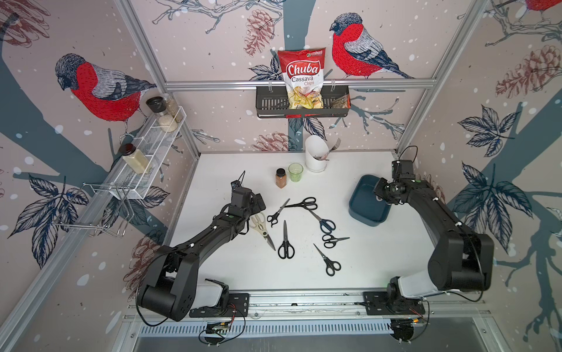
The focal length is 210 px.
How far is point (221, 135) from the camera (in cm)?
119.9
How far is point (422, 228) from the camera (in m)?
0.590
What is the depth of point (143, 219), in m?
0.840
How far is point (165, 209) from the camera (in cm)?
98.3
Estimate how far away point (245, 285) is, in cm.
79.8
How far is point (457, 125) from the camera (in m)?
0.840
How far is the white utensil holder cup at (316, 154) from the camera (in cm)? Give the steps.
Real span ≈ 19.0 cm
Edge pixels: (316, 135), (316, 172)
Apparent span = 172 − 135 = 37 px
Distance from the camera = focal length × real span / apparent span = 210 × 19.0 / 37 = 107.8 cm
